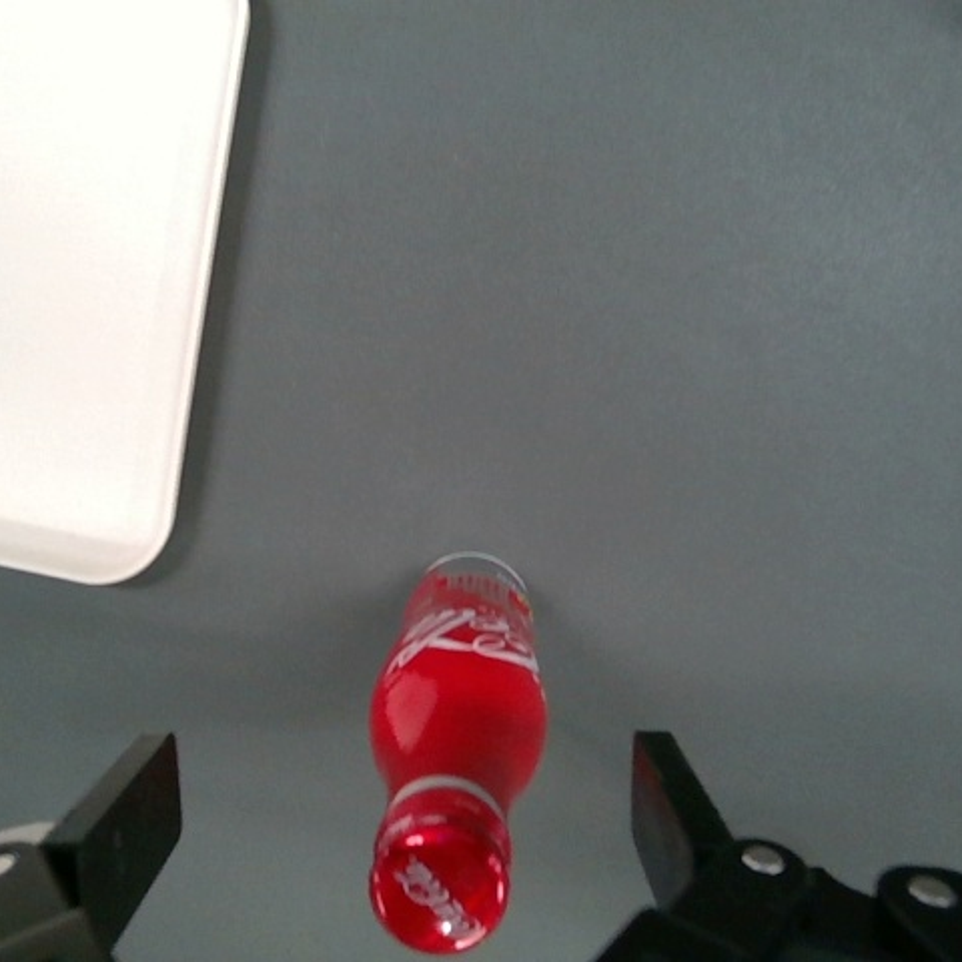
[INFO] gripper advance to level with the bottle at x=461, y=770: 2.2 centimeters.
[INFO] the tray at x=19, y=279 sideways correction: Left by 17.0 centimeters.
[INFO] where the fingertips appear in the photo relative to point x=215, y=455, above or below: Below.
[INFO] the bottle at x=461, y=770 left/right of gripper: Right.
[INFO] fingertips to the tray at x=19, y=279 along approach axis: 18.0 centimeters.
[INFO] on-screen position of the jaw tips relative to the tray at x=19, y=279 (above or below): Below.
